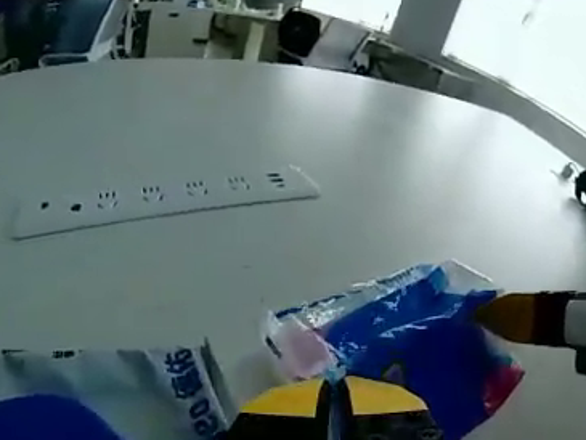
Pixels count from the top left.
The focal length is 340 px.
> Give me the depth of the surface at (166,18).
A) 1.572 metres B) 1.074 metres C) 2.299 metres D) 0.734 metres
C
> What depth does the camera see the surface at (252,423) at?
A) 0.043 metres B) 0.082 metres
B
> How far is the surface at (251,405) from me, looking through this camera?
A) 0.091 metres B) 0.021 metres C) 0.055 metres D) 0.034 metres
A
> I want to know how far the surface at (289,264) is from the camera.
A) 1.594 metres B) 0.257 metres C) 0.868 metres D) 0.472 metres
B
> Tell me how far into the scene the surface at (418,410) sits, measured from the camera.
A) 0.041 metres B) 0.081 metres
B
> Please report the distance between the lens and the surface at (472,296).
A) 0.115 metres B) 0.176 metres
B
